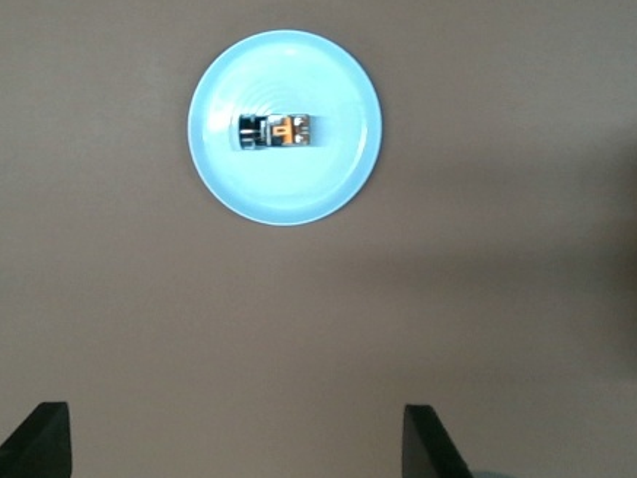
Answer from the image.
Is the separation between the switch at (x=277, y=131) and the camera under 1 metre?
yep
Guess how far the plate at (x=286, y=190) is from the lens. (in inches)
approx. 22.2 inches
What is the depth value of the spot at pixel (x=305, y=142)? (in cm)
approx. 53.6 centimetres
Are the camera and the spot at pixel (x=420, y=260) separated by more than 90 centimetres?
nope
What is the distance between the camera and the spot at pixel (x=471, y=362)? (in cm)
approx. 59.6 centimetres
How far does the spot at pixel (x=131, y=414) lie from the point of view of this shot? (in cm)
approx. 61.2 centimetres
